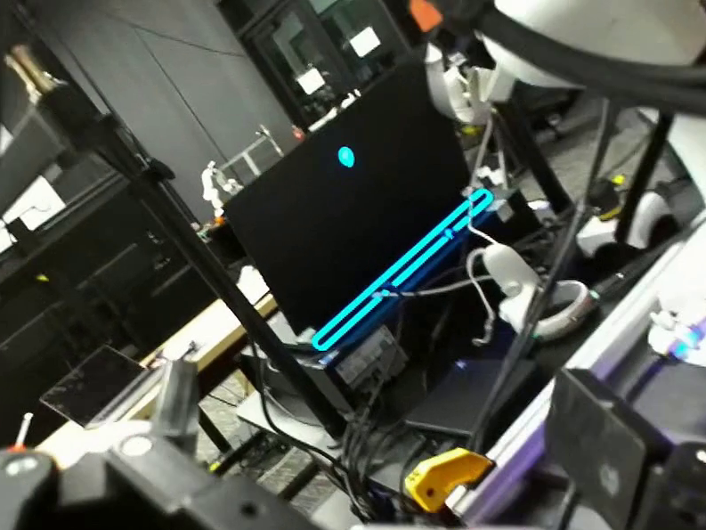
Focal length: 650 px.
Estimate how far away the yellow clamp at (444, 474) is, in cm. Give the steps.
Physical size: about 7.0 cm
Endpoints: (413, 498), (475, 452)
Size in pixels = sqrt((475 - 413)^2 + (498 - 452)^2) = 77 px
Distance = focal length * physical size / size in pixels = 650 * 7.0 / 77 = 59.1 cm
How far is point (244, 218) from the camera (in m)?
0.892
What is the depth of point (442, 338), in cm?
95.6
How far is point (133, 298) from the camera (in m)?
2.665
